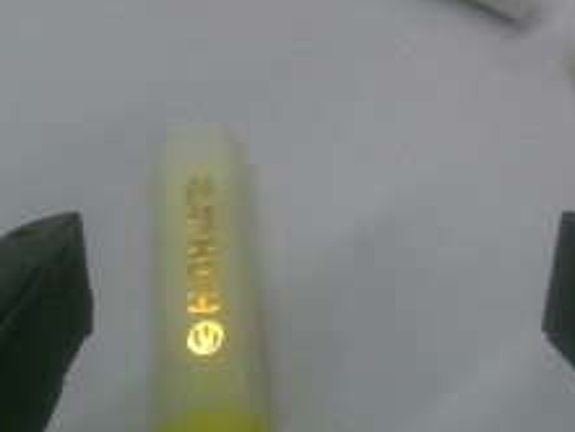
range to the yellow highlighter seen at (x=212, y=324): 5.2 inches.
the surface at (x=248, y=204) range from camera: 6.4 inches.
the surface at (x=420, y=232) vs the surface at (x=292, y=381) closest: The surface at (x=292, y=381).
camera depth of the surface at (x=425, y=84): 7.5 inches.
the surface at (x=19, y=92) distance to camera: 7.0 inches.
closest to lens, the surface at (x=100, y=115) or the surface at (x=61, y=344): The surface at (x=61, y=344).
